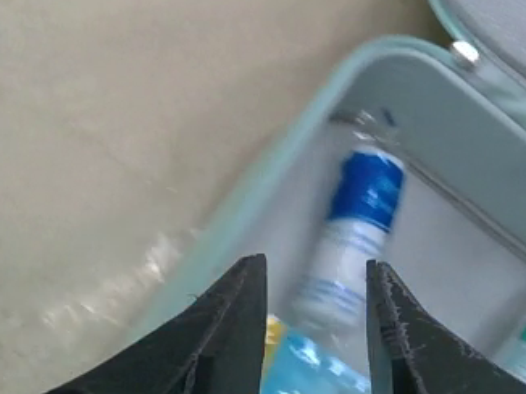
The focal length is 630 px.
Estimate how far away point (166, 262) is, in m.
0.282
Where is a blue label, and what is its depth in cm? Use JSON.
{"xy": [365, 196], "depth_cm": 28.8}
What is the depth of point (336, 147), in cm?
32.3
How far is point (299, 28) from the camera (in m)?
0.346
